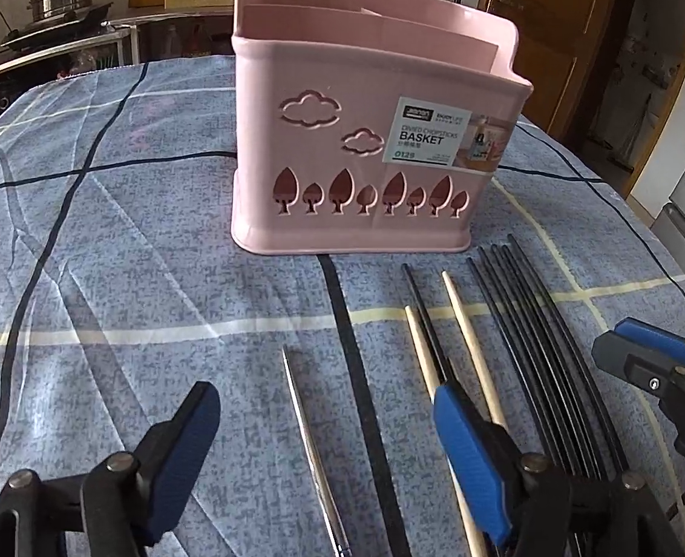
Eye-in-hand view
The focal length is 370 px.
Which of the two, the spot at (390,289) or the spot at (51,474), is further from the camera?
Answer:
The spot at (390,289) is the farther one.
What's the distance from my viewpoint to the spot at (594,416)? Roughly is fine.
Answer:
That's 6 inches.
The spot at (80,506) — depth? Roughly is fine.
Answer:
About 2 inches.
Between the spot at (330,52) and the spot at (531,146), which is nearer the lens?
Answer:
The spot at (330,52) is closer.
